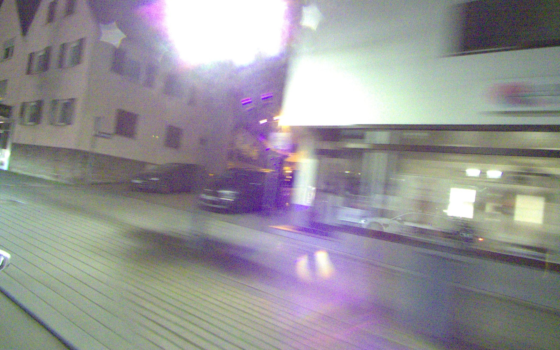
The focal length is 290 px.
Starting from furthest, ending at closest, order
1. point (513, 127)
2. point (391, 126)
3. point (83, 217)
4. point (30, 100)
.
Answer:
1. point (30, 100)
2. point (83, 217)
3. point (391, 126)
4. point (513, 127)

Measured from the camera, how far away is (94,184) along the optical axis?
46.0 feet

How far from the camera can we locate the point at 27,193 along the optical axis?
9.71 metres

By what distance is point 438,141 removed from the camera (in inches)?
271

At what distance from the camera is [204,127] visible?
65.2ft

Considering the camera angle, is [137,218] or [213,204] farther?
[213,204]

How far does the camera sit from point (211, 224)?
8178 millimetres

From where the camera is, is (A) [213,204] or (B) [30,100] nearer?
(A) [213,204]

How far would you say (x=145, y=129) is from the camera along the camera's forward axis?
16162 mm

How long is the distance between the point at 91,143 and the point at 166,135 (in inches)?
169

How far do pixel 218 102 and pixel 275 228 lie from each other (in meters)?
3.84

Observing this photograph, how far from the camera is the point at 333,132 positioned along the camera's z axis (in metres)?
8.46

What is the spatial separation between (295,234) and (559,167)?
25.1ft

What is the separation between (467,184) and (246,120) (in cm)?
3293

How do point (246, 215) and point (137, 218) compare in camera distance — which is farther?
point (246, 215)

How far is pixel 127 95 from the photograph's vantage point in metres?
15.1

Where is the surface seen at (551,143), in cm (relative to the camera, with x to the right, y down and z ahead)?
(544, -77, 580)

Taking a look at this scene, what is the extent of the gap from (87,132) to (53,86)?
13.5 ft

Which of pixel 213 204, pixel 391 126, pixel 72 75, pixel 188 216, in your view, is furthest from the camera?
pixel 72 75

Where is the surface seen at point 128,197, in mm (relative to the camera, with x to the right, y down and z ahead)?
(-6092, 546, 11454)

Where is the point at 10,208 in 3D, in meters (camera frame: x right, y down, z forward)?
(-6.65, 0.62, 7.08)

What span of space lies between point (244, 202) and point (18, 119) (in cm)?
1660

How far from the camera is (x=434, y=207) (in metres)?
6.10
